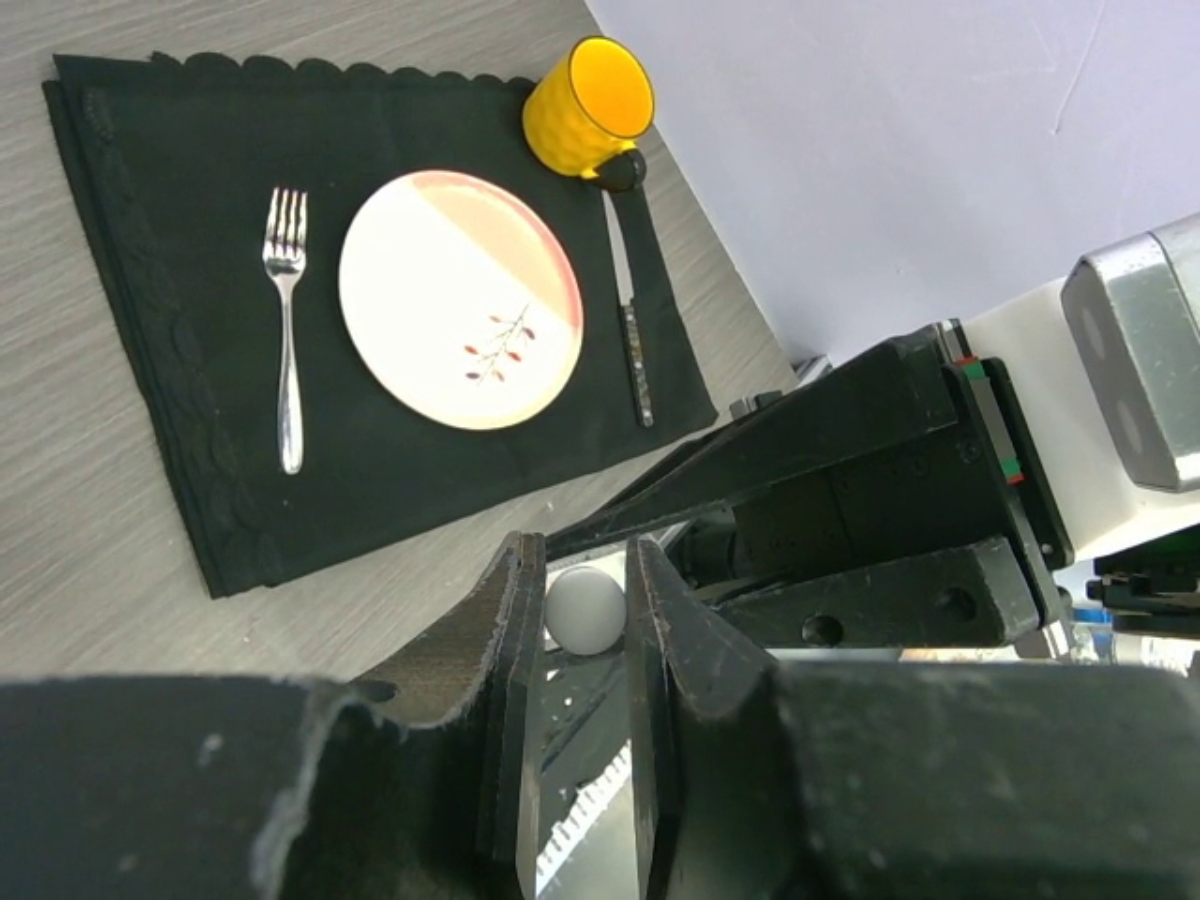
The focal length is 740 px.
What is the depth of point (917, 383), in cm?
16.0
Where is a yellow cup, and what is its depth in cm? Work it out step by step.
Pixel: (589, 107)
Opposite edges: (543, 162), (637, 61)
Apparent size = √((637 − 543)² + (162 − 61)²) = 138 px
Physical size ≈ 11.4 cm
Distance from the camera = focal length × physical size ÷ apparent size = 740 × 11.4 ÷ 138 = 61.1 cm
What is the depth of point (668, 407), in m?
0.700
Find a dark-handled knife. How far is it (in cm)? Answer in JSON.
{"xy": [634, 357], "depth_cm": 68.1}
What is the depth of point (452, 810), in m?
0.056
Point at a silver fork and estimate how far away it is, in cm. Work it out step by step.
Pixel: (289, 205)
Opposite edges: (281, 465), (285, 190)
Apparent size = √((285 − 281)² + (465 − 190)²) = 275 px
Physical size ≈ 19.6 cm
Distance from the camera = focal length × physical size ÷ apparent size = 740 × 19.6 ÷ 275 = 52.7 cm
